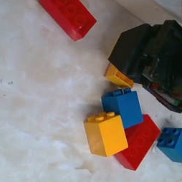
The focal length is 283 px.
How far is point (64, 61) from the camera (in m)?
0.332
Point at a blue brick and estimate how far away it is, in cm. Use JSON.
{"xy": [123, 106], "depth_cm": 32.7}
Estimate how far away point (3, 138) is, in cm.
28.3
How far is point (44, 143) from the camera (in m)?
0.304
